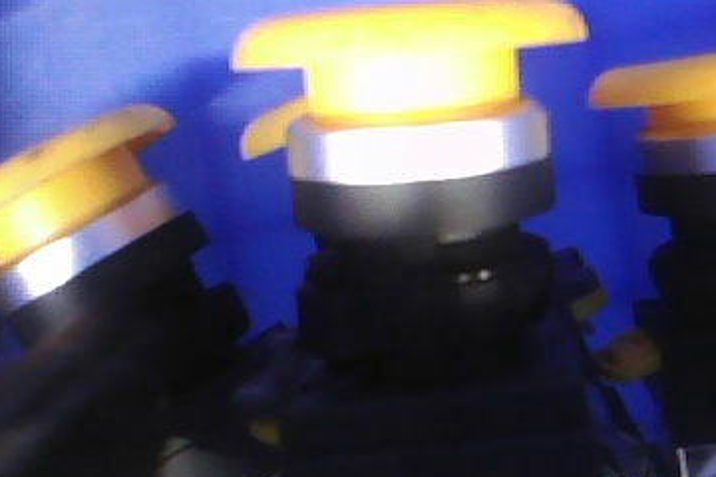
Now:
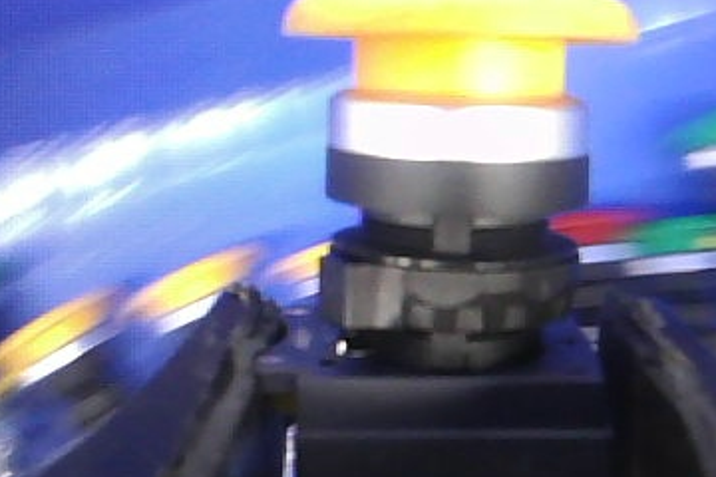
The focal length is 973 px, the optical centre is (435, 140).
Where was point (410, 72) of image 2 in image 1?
moved
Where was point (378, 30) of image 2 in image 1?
moved
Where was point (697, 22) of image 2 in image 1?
out of view
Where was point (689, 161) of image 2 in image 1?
out of view
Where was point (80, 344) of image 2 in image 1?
[102, 227]
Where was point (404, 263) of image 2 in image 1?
moved
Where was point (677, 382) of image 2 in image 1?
on the gripper
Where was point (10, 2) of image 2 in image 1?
out of view
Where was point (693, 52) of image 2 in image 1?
out of view
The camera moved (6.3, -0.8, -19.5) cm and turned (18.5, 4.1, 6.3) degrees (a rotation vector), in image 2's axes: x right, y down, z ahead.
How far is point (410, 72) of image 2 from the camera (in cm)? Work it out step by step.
Match in image 1: it moved, so can't triangulate
Depth ≈ 10.0 cm
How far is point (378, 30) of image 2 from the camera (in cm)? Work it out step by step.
Match in image 1: it moved, so can't triangulate
Depth ≈ 9.8 cm
